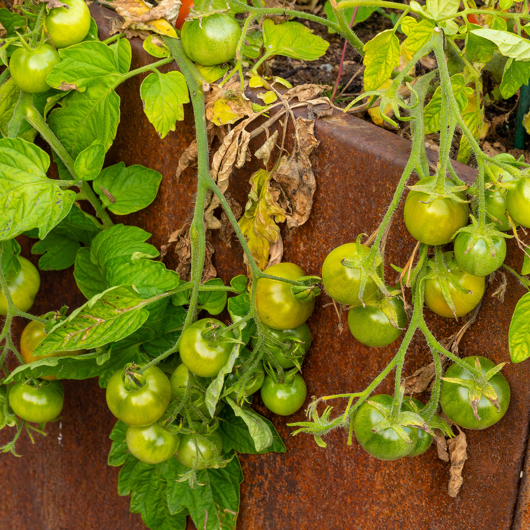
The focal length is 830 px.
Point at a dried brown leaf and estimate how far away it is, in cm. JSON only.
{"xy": [299, 175], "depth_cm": 46.3}
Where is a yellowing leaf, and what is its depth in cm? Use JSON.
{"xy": [260, 217], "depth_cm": 47.6}
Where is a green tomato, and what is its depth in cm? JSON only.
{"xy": [461, 395], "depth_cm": 39.5}
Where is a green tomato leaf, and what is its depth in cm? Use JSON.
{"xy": [79, 366], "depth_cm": 51.4}
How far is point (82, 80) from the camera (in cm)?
48.3
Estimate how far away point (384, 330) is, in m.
0.404
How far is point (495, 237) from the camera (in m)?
0.371
